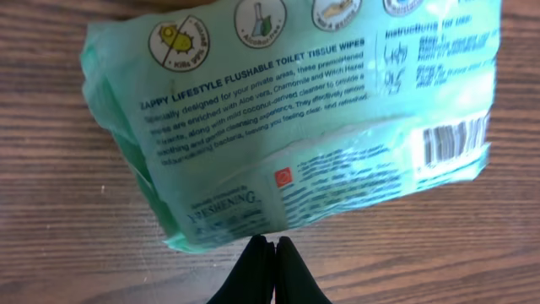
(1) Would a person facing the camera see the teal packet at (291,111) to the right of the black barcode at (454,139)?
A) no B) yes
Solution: B
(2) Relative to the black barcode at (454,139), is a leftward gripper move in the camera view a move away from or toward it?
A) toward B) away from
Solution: B
